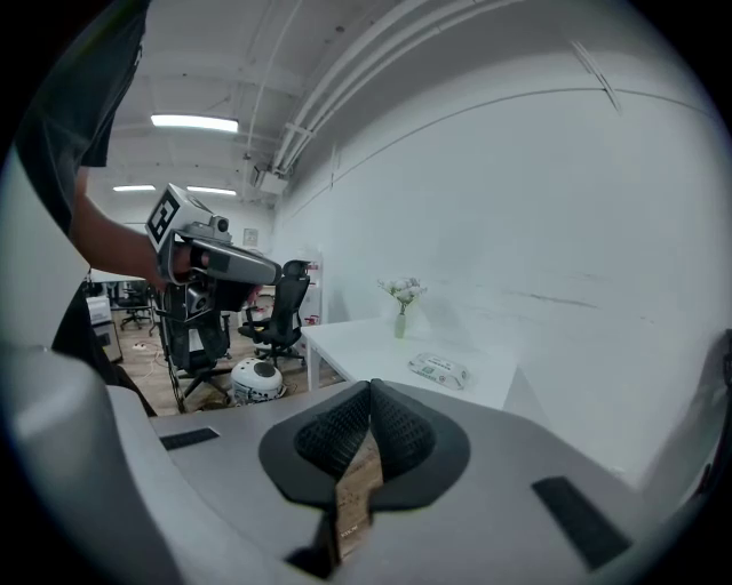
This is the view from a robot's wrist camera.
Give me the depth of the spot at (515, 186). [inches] 25.4 in
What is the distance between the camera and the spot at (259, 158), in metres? 2.869 m
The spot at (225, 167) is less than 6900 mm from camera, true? Yes
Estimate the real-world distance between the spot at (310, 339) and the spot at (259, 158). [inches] 170.3 in
